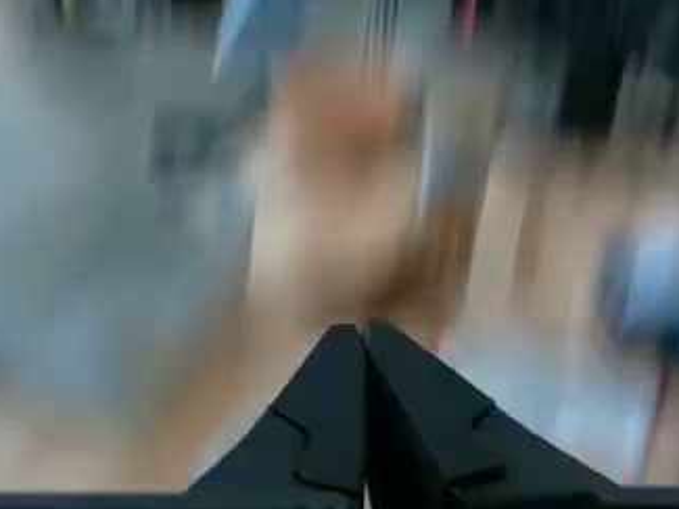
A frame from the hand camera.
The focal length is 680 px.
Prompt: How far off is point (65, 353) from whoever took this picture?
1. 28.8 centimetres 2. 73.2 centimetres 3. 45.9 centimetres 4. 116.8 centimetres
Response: 3

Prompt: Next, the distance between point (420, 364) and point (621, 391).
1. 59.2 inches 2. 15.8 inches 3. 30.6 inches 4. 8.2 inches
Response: 2

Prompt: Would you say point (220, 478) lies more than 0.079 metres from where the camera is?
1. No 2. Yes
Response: 1

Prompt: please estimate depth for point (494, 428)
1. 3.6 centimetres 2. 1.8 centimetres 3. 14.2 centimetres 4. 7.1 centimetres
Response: 4

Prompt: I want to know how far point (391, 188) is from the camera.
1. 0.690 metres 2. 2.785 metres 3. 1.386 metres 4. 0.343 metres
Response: 1

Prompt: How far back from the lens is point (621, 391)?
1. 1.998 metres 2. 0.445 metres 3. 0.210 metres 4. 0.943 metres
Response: 2

